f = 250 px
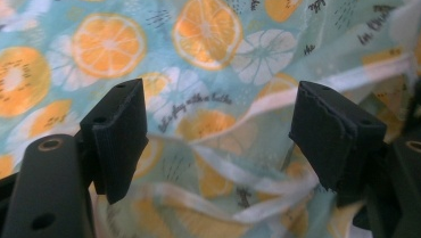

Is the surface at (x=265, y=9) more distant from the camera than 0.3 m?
No
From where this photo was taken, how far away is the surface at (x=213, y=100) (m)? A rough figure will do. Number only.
0.16
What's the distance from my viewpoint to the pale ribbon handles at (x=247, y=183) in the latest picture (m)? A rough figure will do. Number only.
0.14
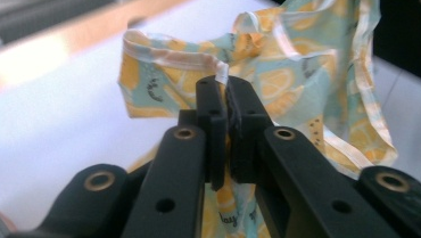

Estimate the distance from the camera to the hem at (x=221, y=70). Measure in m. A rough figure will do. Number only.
0.12
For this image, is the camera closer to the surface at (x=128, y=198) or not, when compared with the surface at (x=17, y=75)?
Yes
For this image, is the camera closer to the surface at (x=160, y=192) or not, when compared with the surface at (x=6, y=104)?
Yes
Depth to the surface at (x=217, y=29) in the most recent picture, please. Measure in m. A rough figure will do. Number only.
0.44
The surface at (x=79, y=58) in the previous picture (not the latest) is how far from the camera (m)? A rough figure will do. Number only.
0.16
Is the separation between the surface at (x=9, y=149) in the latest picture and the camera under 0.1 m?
No
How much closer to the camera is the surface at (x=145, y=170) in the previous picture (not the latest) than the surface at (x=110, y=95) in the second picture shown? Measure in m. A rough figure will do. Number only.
0.17
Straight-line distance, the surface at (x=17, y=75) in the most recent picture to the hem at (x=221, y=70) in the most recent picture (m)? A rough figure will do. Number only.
0.32
